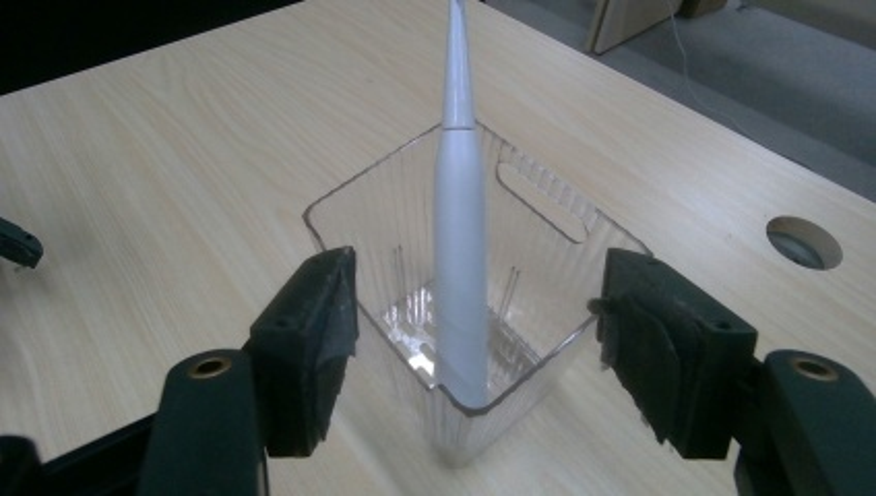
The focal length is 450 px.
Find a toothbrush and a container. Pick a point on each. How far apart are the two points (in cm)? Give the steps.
Toothbrush: at (461, 203), depth ≈ 19.2 cm
Container: at (552, 234), depth ≈ 19.9 cm
Difference in the image plane ≈ 4.3 cm
Depth difference = 19.9 - 19.2 = 0.7 cm
Straight-line distance = sqrt(difference in the image plane^2 + depth difference^2) = sqrt(4.3^2 + 0.7^2) = 4.4 cm
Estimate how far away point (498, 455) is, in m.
0.227
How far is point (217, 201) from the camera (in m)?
0.328
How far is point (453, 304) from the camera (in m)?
0.195
